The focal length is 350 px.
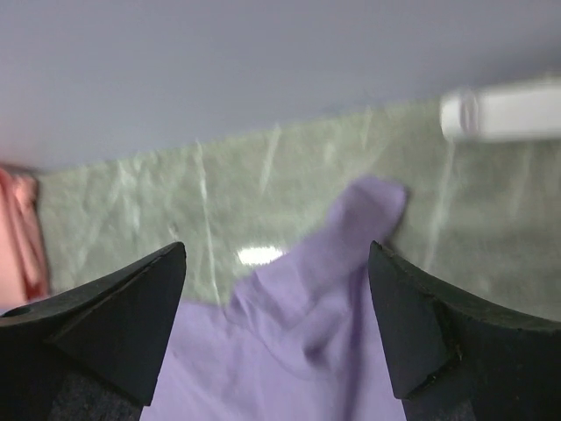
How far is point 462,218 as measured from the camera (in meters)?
0.230

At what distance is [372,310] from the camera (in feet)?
0.832

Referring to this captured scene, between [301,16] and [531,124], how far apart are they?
0.146 meters

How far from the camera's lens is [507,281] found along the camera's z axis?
8.47 inches

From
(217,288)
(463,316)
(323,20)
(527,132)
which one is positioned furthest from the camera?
(217,288)

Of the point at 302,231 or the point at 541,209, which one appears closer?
the point at 541,209

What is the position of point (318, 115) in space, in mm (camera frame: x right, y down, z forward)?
(26, -77, 282)

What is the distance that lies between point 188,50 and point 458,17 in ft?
0.494

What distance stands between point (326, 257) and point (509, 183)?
0.432 ft

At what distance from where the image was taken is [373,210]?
0.258 m

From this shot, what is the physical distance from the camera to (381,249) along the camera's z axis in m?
0.130

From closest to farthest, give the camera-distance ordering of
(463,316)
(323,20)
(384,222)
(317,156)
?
(463,316)
(323,20)
(384,222)
(317,156)

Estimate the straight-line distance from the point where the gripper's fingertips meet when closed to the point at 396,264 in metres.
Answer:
0.055

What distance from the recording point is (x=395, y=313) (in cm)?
10.9

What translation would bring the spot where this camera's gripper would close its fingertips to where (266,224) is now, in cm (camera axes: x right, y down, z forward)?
(-1.3, -0.5, 15.3)

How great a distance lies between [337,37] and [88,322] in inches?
7.17

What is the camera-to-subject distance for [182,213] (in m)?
0.349

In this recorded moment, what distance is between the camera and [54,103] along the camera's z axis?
0.279 meters

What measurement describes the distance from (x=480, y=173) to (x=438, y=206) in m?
0.034

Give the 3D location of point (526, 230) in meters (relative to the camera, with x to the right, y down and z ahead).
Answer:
(0.149, 0.013, 0.213)

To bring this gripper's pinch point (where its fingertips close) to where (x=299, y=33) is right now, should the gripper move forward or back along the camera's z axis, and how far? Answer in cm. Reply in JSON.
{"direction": "forward", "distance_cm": 4.0}

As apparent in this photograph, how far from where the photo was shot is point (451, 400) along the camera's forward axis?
73 mm

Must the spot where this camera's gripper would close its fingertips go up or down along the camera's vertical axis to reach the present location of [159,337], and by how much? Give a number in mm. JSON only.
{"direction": "down", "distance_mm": 26}

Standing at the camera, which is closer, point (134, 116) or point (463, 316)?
point (463, 316)

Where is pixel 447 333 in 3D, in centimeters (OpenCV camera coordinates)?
(3.4, 2.7, 7.3)

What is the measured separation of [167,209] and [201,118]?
0.111 m

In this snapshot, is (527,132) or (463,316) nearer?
(463,316)
